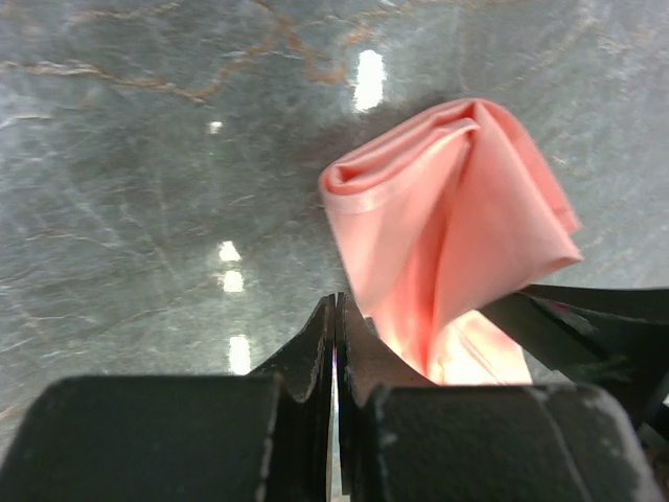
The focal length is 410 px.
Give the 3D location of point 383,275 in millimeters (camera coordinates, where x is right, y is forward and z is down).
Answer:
(20, 198, 11)

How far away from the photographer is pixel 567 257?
0.483 feet

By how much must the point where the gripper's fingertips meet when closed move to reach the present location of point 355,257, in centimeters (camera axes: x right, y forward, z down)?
(0.9, 3.7, -1.6)

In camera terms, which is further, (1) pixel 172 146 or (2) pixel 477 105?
(2) pixel 477 105

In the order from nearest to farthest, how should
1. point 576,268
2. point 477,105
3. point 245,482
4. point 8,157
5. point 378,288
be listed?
point 245,482 → point 8,157 → point 477,105 → point 378,288 → point 576,268

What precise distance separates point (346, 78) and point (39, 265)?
4.87 inches

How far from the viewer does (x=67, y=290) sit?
137mm

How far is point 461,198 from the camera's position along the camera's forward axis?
18.2 cm

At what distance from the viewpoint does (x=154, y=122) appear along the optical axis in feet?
0.423

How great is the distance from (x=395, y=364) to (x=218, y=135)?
0.326 feet

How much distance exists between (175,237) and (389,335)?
122 mm

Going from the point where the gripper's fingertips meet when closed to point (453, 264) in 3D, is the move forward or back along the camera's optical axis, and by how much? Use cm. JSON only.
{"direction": "forward", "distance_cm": 3.9}

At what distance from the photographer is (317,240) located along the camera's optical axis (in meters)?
0.183

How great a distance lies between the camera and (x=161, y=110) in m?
0.128

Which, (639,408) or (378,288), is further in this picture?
(378,288)

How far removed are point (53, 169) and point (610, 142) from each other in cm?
31.2

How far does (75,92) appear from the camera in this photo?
11.5 cm

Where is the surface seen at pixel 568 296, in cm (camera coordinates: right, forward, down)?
(8.9, 15.9, 1.7)

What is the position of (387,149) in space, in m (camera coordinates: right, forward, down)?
(0.019, 0.169, -0.043)

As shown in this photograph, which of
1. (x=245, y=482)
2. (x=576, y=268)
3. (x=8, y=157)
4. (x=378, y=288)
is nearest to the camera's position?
(x=245, y=482)

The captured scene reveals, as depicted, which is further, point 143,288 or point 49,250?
point 143,288

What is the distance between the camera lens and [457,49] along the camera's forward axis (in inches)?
6.93

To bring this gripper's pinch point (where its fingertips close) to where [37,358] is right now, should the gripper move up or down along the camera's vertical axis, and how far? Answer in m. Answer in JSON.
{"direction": "down", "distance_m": 0.018}

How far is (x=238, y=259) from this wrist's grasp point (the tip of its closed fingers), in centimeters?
4.6

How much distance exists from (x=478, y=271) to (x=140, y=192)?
135 mm

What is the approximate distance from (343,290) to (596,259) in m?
0.255

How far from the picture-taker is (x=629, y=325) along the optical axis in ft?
0.457
